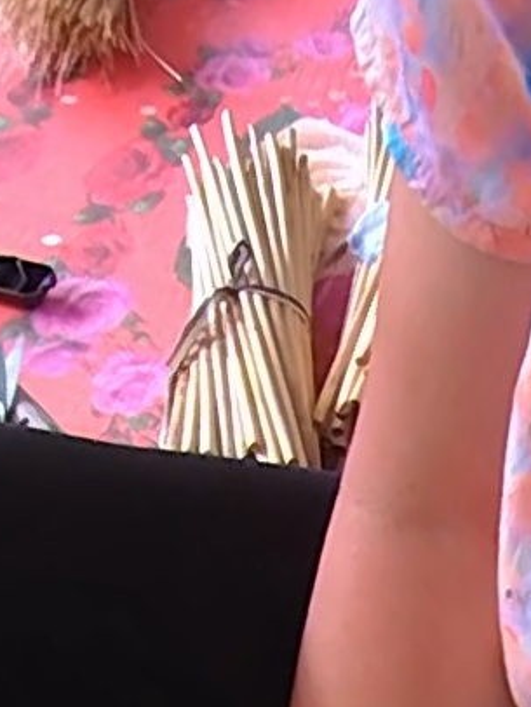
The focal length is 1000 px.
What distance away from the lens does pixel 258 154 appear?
1138mm

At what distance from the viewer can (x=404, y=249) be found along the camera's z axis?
0.279 m

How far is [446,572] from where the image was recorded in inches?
11.56

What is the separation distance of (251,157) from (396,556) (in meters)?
0.888

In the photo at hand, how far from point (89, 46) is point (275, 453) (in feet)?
2.806

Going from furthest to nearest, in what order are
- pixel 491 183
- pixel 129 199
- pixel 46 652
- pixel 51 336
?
pixel 129 199
pixel 51 336
pixel 46 652
pixel 491 183

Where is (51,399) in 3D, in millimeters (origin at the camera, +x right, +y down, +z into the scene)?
(-205, 48, 992)

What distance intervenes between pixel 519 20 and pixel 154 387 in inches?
32.05

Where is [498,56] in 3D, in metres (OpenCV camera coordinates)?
(0.053, -0.066, 0.232)

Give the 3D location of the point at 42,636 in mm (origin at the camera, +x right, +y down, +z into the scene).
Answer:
(-76, 97, 339)

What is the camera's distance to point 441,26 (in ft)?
0.783

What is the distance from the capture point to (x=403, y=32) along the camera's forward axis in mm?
250

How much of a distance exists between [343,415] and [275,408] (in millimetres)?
64

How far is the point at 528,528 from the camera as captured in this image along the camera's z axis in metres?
0.255

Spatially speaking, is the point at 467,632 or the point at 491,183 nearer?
the point at 491,183

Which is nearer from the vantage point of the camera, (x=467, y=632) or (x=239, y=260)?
(x=467, y=632)

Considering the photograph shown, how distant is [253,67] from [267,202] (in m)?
0.475

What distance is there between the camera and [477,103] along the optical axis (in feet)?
0.788

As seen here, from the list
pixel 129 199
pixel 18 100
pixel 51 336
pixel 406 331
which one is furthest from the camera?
pixel 18 100

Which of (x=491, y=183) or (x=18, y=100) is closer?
(x=491, y=183)

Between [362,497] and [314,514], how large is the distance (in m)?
0.085

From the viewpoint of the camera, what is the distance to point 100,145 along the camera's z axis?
4.375ft

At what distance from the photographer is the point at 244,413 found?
0.830 metres
